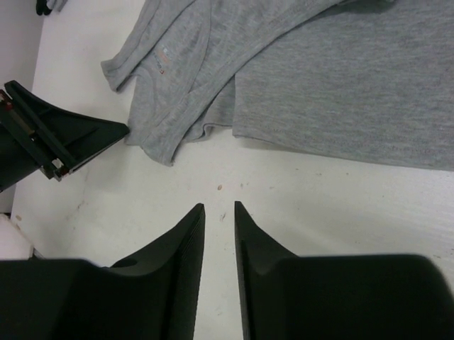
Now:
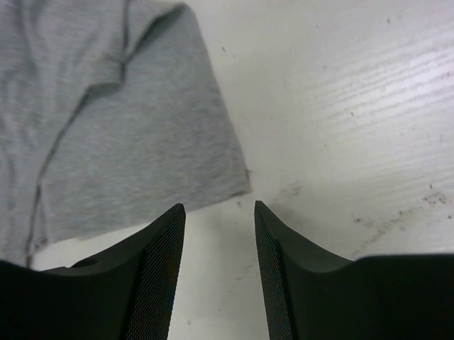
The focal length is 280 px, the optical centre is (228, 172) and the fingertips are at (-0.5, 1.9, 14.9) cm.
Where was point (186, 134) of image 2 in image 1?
[452, 86]
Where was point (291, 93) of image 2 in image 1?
out of view
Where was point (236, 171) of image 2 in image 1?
out of view
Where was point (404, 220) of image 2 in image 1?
out of view
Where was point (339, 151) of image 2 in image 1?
out of view
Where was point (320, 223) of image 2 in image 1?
out of view
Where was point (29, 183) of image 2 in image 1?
[223, 72]
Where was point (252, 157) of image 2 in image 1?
out of view
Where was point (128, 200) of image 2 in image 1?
[335, 128]
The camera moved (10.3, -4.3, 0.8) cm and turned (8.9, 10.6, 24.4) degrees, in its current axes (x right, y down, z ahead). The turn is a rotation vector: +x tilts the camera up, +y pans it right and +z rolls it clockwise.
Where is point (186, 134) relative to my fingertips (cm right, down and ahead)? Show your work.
Same point in image 1: (452, 86)
Lens distortion: small
With the camera's turn undone = (452, 86) rotated by (-8.9, -10.6, -24.4) degrees = (333, 76)
Parallax in x = 333 - 186 = 147 px
Pixels from centre = 333 - 228 = 105 px
Depth = (focal length * move right - pixels from centre * move ahead) / parallax = (280 * 10.3 - 105 * 0.8) / 147 = (2884 - 84) / 147 = 2800 / 147 = 19.0 cm
Right of the camera = (x - centre x) * depth / focal length = (186 - 228) * 19.0 / 280 = -2.9 cm
Down from the camera = (y - centre y) * depth / focal length = (134 - 172) * 19.0 / 280 = -2.6 cm
Offset = (right, down, depth) - fingertips = (-2.9, -2.6, 19.0) - (-0.5, 1.9, 14.9) = (-2.4, -4.5, 4.1) cm
If I closed now, would that point be between the fingertips? no
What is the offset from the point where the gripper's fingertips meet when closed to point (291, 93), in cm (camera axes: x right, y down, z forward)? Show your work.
Same point in image 1: out of view, so can't triangulate
Depth ~ 15.5 cm
Right of the camera = (x - centre x) * depth / focal length = (291 - 228) * 15.5 / 280 = 3.5 cm
Down from the camera = (y - centre y) * depth / focal length = (93 - 172) * 15.5 / 280 = -4.4 cm
Offset = (right, down, depth) - fingertips = (3.5, -4.4, 15.5) - (-0.5, 1.9, 14.9) = (4.0, -6.3, 0.6) cm
If I closed now, would that point be between the fingertips? no
